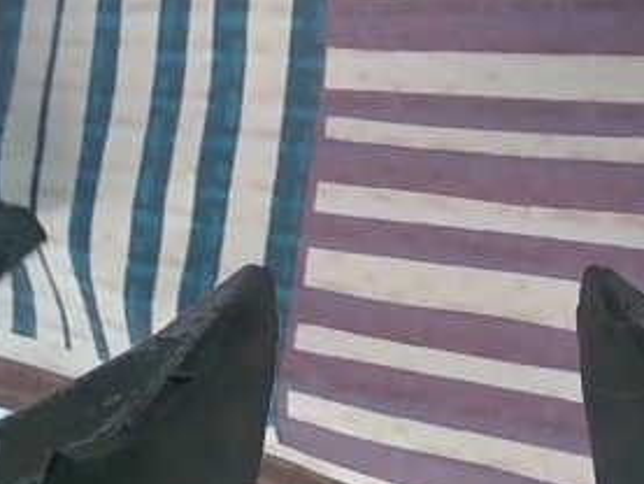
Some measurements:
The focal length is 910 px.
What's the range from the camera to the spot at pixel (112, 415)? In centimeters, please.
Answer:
9.0 cm.
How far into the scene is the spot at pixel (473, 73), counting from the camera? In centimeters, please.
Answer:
Close to 21.6 cm.
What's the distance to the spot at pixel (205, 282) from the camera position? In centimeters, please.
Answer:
About 27.1 cm from the camera.
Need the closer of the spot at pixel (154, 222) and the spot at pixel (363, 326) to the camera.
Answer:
The spot at pixel (363, 326) is closer to the camera.
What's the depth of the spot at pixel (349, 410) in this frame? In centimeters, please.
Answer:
25.0 cm or so.
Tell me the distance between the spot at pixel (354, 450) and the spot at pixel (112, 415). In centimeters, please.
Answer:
About 16.7 cm.
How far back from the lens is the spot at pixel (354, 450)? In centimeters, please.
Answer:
Somewhere near 25.0 cm.
